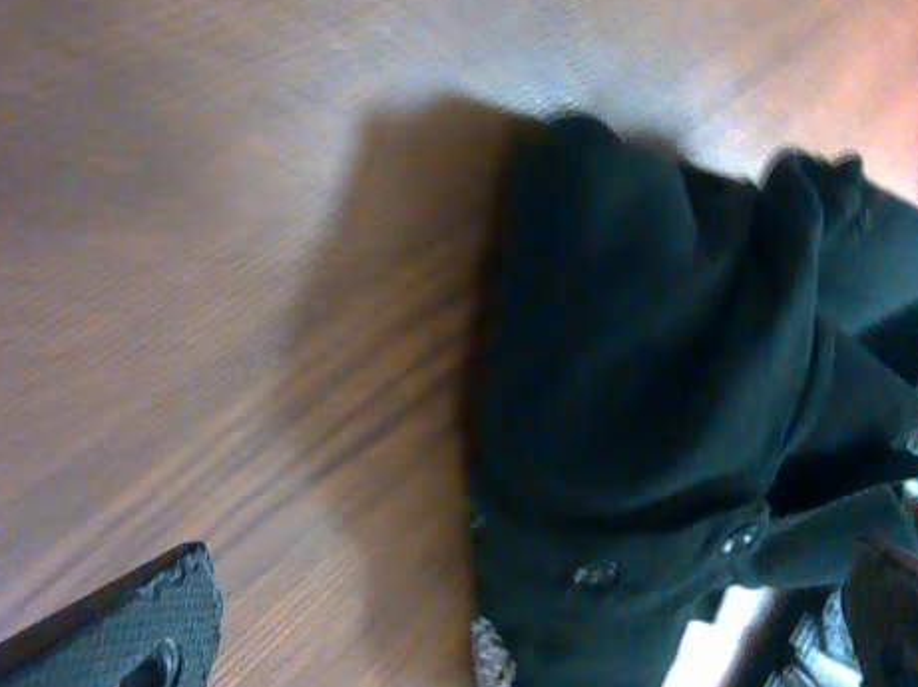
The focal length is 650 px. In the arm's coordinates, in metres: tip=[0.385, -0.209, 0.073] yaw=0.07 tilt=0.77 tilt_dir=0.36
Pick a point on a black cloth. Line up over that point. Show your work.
Black cloth: at (686, 381)
Where the gripper would land: (294, 420)
Gap right in the image ≈ 0.074 m
Gap up in the image ≈ 0.009 m
Image right, in the arm's axes = (cos(yaw), sin(yaw)) = (cos(0.07), sin(0.07)) = (0.998, 0.070)
Image up, in the arm's axes = (-sin(yaw), cos(yaw)) = (-0.070, 0.998)
Move = gap right × image right + gap up × image up = 0.074 × (0.998, 0.070) + 0.009 × (-0.070, 0.998) = (0.073, 0.014) m
Target = tip + move = (0.385, -0.209) + (0.073, 0.014) = (0.458, -0.195) m
Length of the move = √(0.073² + 0.014²) = 0.074 m
Lined up to begin with (within 0.02 m)? 0.074 ≥ 0.02, so no
